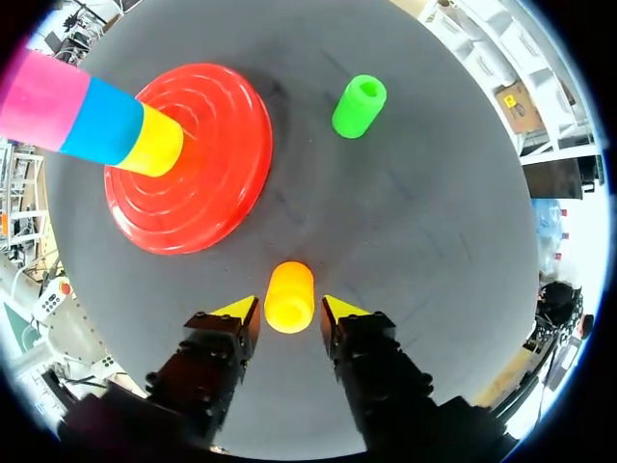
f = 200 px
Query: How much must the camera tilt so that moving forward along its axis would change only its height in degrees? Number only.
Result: 6
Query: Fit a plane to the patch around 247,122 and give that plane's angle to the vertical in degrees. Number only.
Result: 87
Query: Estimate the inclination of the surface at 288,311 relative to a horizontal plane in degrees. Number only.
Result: 5
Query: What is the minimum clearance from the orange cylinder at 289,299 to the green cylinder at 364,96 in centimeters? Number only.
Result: 10
